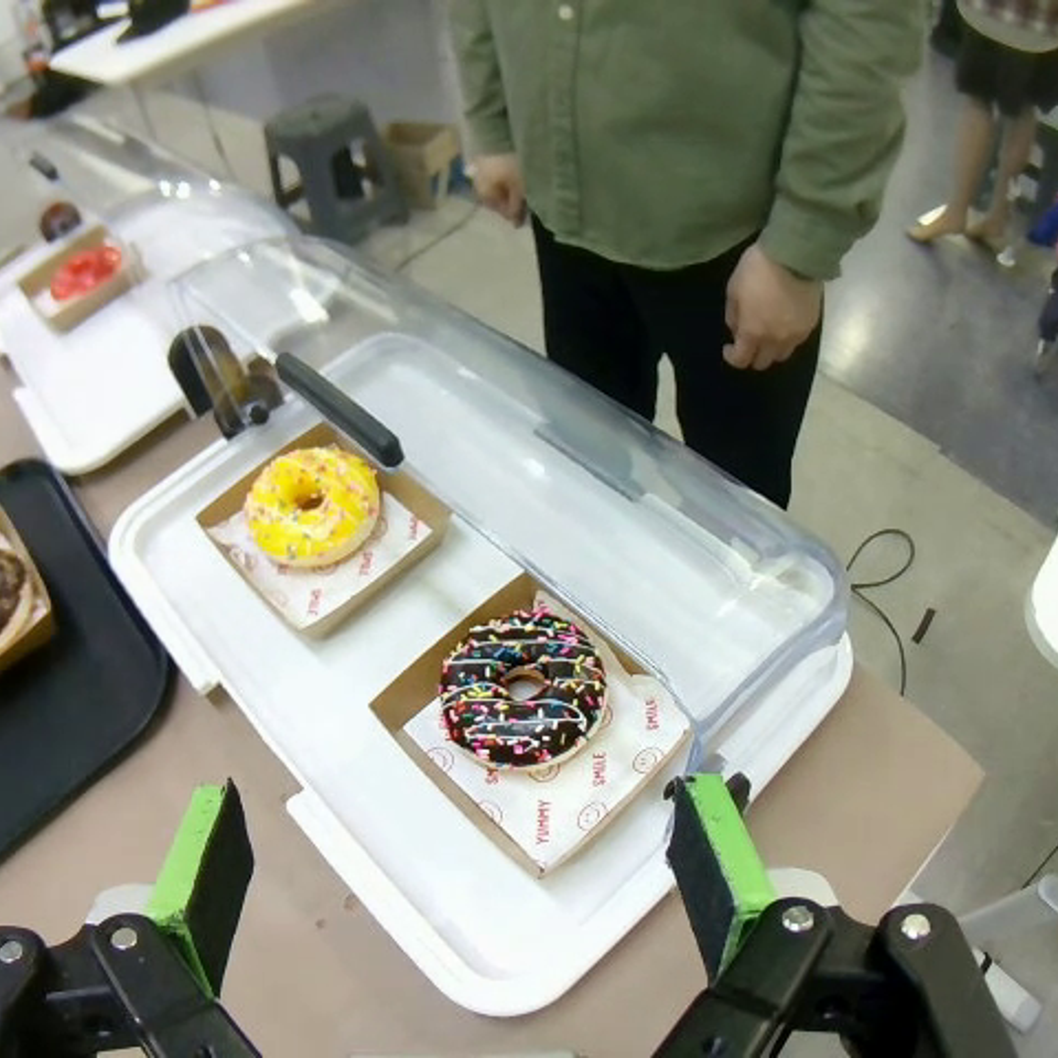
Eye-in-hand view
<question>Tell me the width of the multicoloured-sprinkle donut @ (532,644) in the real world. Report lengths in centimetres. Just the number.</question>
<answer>8.8</answer>
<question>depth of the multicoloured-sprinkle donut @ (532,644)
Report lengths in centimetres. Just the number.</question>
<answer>43.4</answer>
